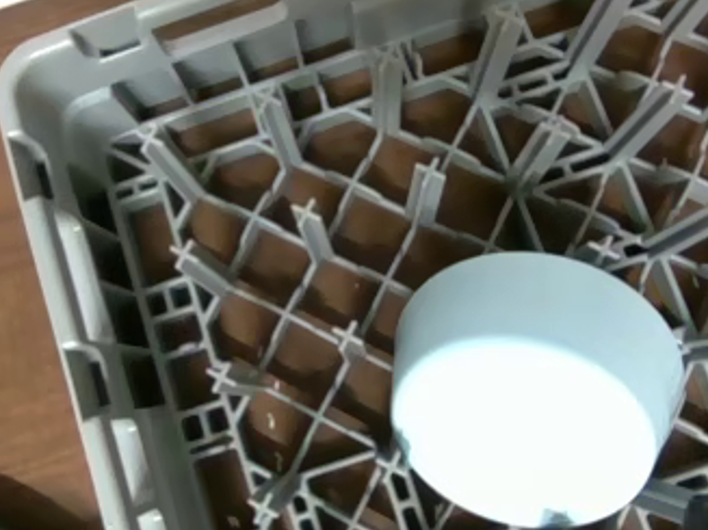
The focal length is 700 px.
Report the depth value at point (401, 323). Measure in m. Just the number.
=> 0.298
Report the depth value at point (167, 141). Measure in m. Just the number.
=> 0.315
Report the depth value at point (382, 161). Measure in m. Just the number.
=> 0.379
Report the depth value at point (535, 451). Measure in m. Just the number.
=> 0.263
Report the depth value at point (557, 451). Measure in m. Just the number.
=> 0.260
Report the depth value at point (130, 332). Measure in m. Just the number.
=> 0.351
